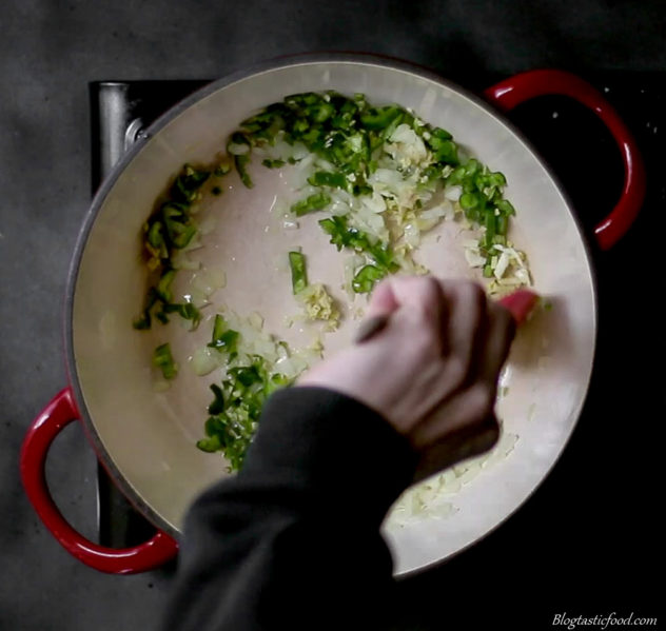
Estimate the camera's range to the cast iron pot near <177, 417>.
0.723 metres

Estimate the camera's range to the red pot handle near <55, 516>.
0.650 metres

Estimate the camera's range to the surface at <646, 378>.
0.712 metres

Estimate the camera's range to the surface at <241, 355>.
0.714 metres

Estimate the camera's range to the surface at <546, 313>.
0.693 metres

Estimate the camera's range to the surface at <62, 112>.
0.765 metres

